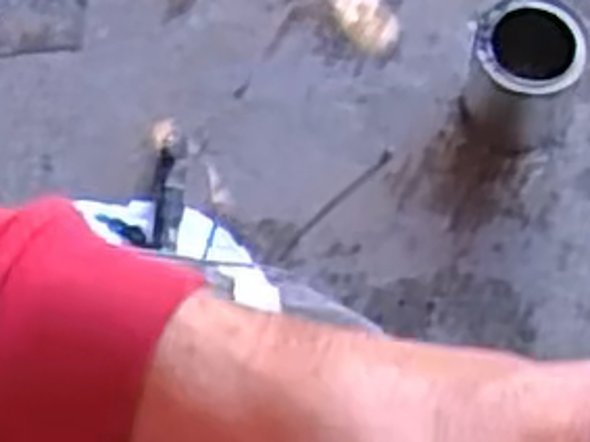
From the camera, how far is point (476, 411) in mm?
272

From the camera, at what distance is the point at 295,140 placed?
2.620 feet

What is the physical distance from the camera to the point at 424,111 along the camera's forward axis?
31.52 inches

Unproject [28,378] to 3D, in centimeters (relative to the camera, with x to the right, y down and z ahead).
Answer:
(-5.8, 3.4, 29.3)

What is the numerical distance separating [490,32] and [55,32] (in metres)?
0.277

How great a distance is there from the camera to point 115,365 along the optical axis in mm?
287

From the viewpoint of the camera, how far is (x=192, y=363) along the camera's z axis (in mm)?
284

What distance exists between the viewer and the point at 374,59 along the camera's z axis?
82.5cm

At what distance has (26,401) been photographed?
0.296 meters

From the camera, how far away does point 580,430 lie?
0.907ft

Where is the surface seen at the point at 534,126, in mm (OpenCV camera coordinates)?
(144, -57, 777)

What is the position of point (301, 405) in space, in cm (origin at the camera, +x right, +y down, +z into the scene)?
(0.1, 3.8, 27.3)

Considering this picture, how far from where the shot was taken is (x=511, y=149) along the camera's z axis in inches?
31.16
